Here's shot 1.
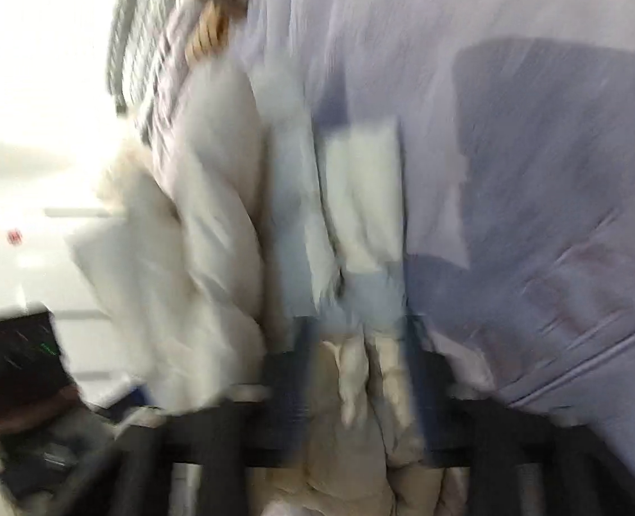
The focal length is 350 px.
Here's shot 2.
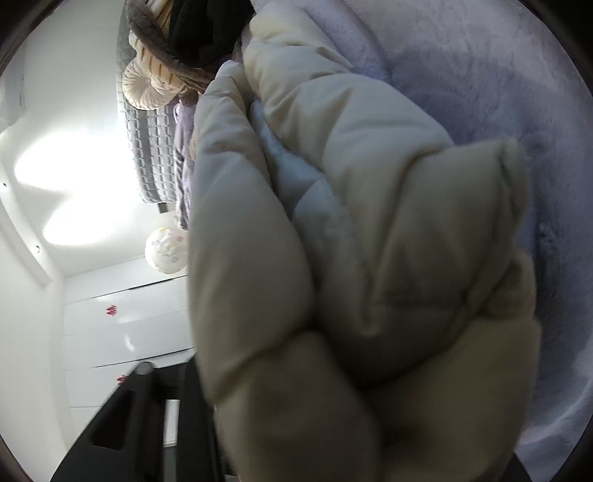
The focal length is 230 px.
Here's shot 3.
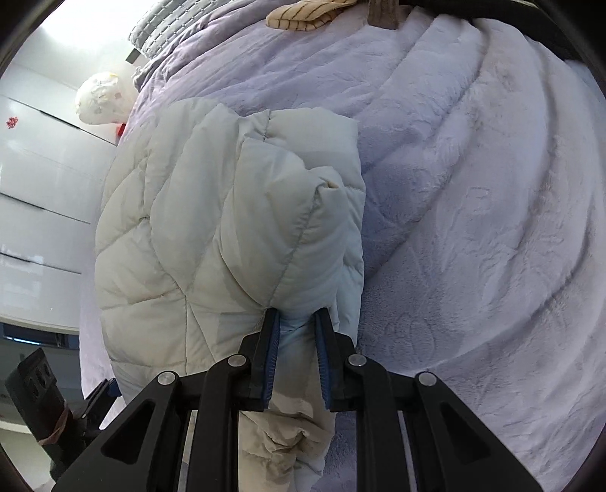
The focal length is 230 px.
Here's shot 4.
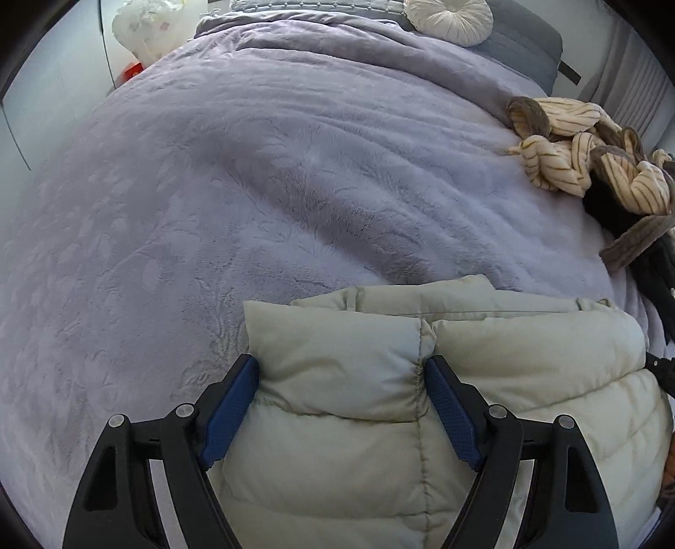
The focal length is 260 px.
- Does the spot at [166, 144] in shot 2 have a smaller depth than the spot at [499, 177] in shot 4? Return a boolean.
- false
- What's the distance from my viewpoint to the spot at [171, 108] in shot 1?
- ~109 centimetres
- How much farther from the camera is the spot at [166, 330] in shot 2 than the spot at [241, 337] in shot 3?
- 156 centimetres
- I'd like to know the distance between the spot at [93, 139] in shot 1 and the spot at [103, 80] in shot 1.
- ~61 centimetres
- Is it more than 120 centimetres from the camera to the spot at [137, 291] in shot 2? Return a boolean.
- true
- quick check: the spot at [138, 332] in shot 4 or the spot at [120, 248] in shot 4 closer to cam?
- the spot at [138, 332] in shot 4
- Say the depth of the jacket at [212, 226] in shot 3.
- ~12 centimetres
